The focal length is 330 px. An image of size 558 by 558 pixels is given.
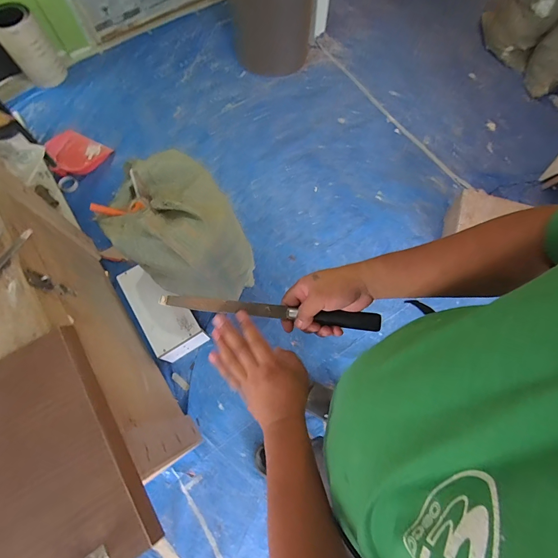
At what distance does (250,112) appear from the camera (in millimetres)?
1785

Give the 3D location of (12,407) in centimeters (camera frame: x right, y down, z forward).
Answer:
(-45.1, 21.7, 55.0)

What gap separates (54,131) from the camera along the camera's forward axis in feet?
5.811

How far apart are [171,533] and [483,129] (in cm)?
225.2

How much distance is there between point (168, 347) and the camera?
3.849ft

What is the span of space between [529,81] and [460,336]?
2.128 m

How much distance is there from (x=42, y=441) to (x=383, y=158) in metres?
1.706

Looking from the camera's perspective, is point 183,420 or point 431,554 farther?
point 183,420

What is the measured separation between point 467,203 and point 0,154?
193.8 centimetres

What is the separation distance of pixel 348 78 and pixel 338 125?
0.330 meters

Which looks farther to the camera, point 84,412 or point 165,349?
point 165,349

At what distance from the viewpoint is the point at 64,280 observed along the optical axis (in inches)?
35.13

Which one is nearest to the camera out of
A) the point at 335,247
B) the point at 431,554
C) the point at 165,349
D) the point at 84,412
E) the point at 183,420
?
the point at 431,554

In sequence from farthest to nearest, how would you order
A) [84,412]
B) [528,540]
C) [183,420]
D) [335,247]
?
[335,247]
[183,420]
[84,412]
[528,540]

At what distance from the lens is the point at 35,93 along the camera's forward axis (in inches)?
71.36

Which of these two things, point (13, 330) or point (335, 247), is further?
point (335, 247)

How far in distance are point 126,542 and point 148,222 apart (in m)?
0.698

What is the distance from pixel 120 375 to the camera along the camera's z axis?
864mm

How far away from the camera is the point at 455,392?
0.757 feet

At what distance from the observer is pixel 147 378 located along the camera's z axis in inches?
40.13

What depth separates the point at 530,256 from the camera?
360 millimetres

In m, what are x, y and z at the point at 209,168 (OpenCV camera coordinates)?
(-0.338, -0.541, 1.584)

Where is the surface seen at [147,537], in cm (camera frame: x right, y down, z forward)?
(-19.8, 38.8, 48.9)
